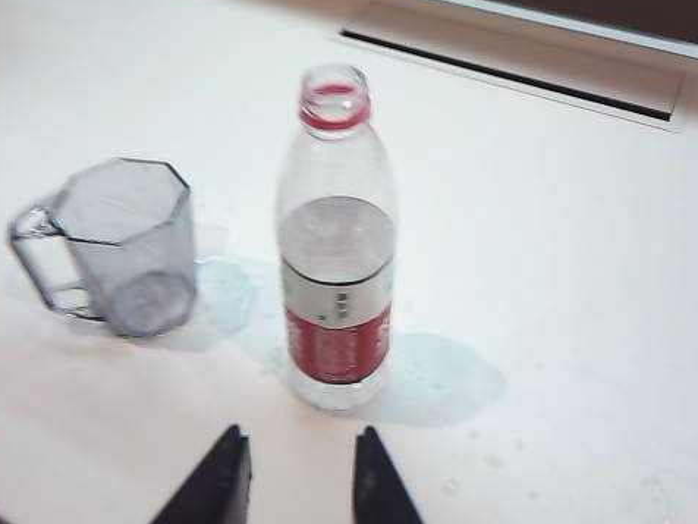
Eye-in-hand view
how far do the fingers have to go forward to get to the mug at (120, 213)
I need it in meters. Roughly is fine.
Approximately 0.30 m.

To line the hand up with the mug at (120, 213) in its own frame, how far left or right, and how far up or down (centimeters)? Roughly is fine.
To center the mug at (120, 213) on the tool axis, the gripper moves 16 cm to the left and 16 cm down.

